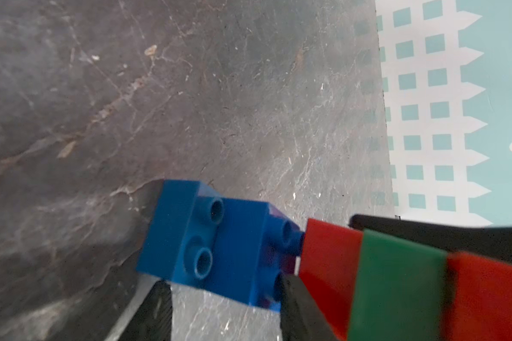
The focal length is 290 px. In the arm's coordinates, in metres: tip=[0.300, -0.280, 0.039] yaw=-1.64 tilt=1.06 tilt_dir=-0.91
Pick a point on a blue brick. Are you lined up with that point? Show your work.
Blue brick: at (221, 244)
Going straight down, the gripper lands at: (222, 295)
Gap right in the picture ≈ 0.005 m
Gap up in the picture ≈ 0.014 m
Picture right, in the arm's axes = (cos(yaw), sin(yaw)) = (cos(-1.64), sin(-1.64)) = (-0.069, -0.998)
Picture up, in the arm's axes = (-sin(yaw), cos(yaw)) = (0.998, -0.069)
Move = gap right × picture right + gap up × picture up = 0.005 × (-0.069, -0.998) + 0.014 × (0.998, -0.069) = (0.014, -0.006) m
Target = tip + move = (0.300, -0.280) + (0.014, -0.006) = (0.314, -0.286) m
Length of the move = √(0.014² + (-0.006)²) = 0.015 m
Lined up (within 0.02 m)? 0.015 < 0.02, so yes
